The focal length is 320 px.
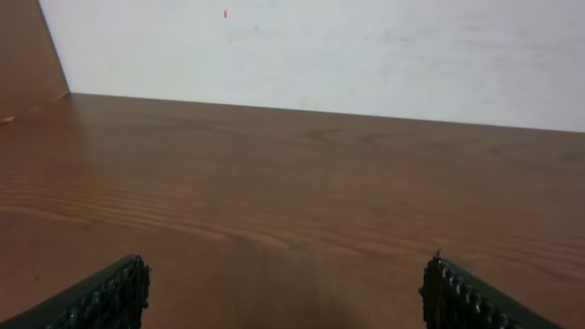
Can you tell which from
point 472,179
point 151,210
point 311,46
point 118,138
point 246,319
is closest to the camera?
point 246,319

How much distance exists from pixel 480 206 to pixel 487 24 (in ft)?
1.017

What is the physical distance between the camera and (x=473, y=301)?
72mm

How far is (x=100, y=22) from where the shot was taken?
22.33 inches

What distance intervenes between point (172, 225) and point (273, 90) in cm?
34.2

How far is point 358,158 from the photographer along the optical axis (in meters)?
0.471

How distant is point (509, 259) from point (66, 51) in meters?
0.779

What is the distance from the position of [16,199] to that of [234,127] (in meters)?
0.306

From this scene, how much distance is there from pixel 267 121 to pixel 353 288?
356 millimetres

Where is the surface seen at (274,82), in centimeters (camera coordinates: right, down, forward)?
(-3.3, -15.3, 59.1)

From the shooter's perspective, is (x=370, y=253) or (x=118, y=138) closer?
(x=370, y=253)

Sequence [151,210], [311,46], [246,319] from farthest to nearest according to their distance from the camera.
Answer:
1. [311,46]
2. [151,210]
3. [246,319]

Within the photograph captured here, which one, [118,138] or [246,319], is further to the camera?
[118,138]

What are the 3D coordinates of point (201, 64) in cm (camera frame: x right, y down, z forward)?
(-17.0, -18.6, 58.8)

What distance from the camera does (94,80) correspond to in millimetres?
629

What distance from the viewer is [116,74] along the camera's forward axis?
24.29 inches

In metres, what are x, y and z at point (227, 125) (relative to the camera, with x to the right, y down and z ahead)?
(-0.112, -0.068, 0.550)

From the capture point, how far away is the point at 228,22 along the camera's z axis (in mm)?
543

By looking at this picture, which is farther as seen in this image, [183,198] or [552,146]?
[552,146]

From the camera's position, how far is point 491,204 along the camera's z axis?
15.31 inches

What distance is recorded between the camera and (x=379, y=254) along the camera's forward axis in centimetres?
31.7

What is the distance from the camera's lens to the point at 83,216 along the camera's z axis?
348 mm

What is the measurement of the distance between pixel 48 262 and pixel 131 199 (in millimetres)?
102
